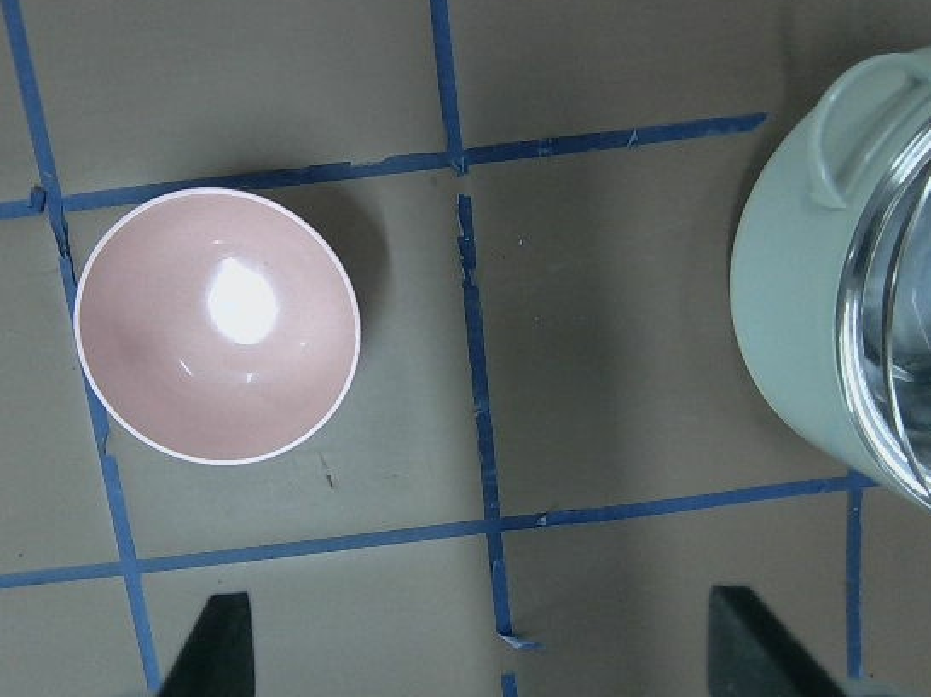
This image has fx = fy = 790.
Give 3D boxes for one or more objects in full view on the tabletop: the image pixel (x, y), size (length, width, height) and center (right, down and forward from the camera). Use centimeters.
- pink bowl: [213, 326]; [14.2, 14.2, 6.7]; [-13.4, -1.7, 43.9] cm

